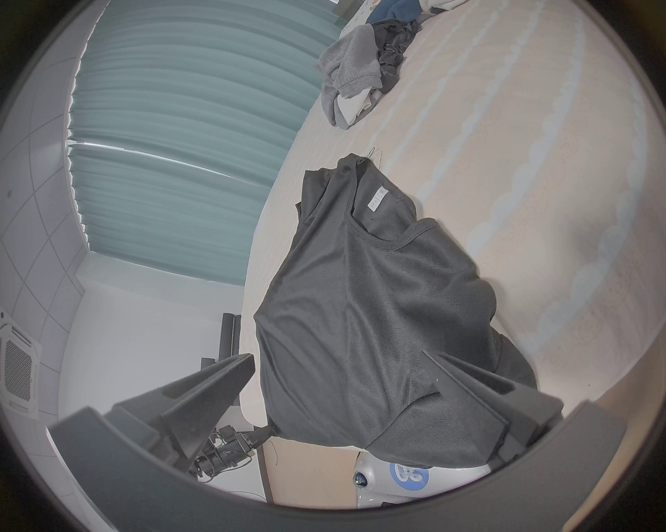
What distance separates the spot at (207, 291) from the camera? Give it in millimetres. 2214 mm from the camera.
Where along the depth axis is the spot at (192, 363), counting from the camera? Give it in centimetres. 168.1 cm, roughly.
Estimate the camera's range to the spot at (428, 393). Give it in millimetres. Roughly 111 mm.
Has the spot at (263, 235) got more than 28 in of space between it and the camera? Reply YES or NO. YES
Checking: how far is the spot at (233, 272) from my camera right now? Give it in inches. It's about 91.1 in away.
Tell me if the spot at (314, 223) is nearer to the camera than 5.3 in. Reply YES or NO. NO
